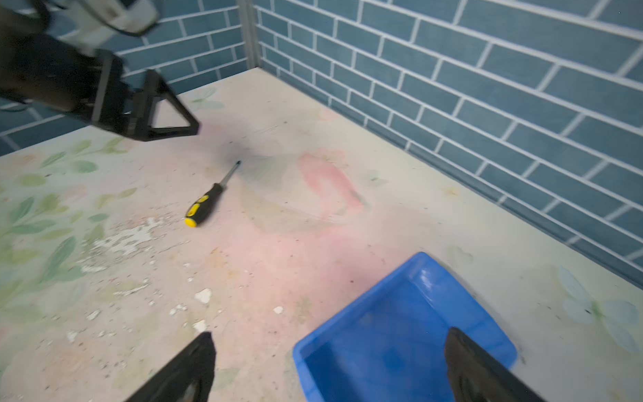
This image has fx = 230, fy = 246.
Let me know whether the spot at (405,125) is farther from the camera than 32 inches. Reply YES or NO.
NO

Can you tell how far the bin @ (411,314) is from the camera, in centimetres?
I'd say 30.6 centimetres.

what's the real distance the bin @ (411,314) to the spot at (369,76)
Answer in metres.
About 0.466 metres, straight-line.

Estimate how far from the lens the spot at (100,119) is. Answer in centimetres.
Looks like 21.7 centimetres.

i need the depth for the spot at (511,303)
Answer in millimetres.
The camera is 325 millimetres from the spot at (511,303).

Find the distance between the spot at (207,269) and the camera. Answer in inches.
Close to 13.1 inches.

